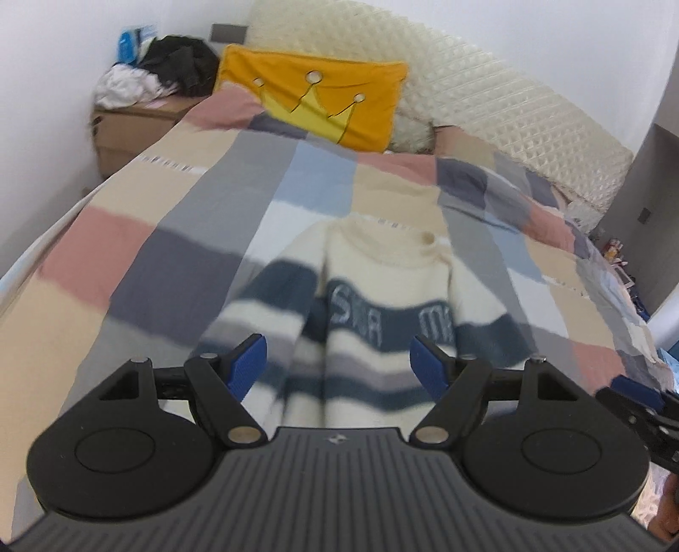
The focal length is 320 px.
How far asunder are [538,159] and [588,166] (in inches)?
11.68

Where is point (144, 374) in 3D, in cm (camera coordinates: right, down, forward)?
(-5.9, 3.2, 7.8)

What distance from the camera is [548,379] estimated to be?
0.253ft

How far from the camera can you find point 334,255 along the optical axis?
51.8 centimetres

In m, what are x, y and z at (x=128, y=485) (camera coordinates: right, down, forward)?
(-0.039, 0.041, 0.038)

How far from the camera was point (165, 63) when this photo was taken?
2.843ft

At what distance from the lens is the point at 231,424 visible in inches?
2.46

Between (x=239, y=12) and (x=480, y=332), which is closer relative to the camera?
(x=480, y=332)

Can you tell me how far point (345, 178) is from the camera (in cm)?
76.3

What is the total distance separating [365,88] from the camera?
36.29 inches

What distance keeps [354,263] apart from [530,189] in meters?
0.89

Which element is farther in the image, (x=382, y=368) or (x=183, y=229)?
(x=183, y=229)

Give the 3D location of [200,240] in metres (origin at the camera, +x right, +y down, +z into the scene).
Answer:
(-0.224, -0.043, 0.473)

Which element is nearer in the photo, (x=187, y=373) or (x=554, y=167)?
(x=187, y=373)

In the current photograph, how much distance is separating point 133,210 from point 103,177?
0.94 m

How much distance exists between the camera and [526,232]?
0.89 m

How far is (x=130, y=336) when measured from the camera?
1.033ft

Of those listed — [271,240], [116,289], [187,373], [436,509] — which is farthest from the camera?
[271,240]

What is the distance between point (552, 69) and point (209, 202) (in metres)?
1.38

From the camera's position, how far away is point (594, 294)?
30.97 inches

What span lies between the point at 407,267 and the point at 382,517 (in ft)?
1.71

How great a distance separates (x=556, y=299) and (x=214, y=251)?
802 mm

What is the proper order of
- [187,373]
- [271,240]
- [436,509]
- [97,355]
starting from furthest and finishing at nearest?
1. [271,240]
2. [97,355]
3. [187,373]
4. [436,509]
